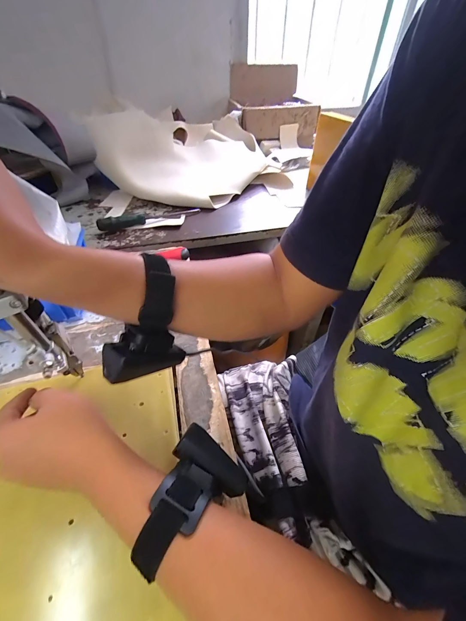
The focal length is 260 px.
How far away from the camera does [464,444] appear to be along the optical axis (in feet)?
0.534

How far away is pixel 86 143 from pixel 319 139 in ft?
2.108

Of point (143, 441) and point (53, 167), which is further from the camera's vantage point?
point (53, 167)

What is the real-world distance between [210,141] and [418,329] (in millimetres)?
946

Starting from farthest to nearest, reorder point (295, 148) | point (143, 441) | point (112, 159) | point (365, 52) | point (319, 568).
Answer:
point (365, 52)
point (295, 148)
point (112, 159)
point (143, 441)
point (319, 568)

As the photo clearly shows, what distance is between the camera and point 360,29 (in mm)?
1168

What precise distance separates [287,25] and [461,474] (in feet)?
5.102

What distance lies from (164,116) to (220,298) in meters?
1.143

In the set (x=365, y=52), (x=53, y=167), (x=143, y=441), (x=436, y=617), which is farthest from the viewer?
(x=365, y=52)

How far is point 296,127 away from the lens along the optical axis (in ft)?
3.333

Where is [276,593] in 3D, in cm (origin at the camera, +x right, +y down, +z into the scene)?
(2.6, 17.4, 16.2)

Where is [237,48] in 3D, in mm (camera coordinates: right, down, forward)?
(17, -1008, 1013)

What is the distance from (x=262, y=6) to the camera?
99.9 cm

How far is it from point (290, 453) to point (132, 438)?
220 mm

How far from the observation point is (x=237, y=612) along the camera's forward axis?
159 millimetres

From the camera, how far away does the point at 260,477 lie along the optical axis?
1.249 ft

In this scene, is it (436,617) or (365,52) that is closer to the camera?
(436,617)

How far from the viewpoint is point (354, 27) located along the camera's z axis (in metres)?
1.161

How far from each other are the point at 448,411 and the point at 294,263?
0.157 meters

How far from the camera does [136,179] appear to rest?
0.741 meters

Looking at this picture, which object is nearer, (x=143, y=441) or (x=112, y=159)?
(x=143, y=441)

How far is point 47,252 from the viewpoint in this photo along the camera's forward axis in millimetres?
179

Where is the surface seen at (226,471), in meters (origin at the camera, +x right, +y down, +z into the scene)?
(-0.006, 0.141, 0.231)
